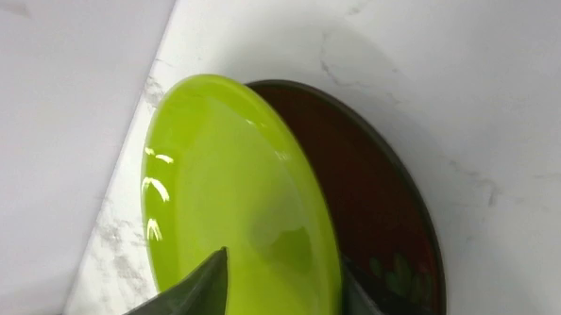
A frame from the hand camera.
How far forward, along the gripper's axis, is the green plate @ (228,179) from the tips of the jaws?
about 4.0 centimeters
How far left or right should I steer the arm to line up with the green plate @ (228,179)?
left by 2.4 centimeters
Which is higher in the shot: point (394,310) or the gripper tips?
the gripper tips
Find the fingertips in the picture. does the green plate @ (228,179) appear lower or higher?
higher
